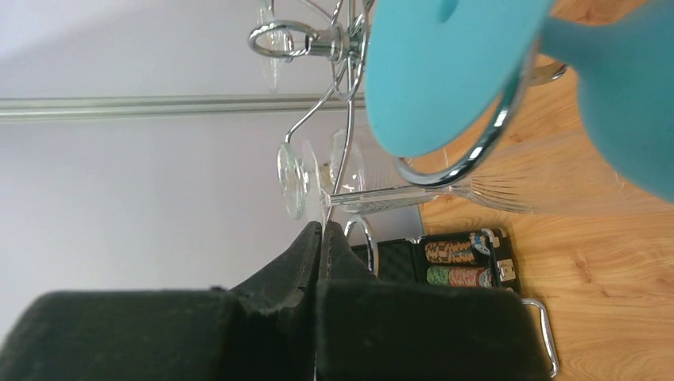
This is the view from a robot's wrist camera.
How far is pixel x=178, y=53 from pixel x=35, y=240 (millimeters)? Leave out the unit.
419

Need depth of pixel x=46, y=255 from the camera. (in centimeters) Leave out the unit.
60.0

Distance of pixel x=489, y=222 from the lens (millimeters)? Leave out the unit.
533

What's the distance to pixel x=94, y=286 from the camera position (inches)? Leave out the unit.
23.9

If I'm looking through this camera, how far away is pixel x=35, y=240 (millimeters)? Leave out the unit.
601

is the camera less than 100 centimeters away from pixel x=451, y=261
Yes

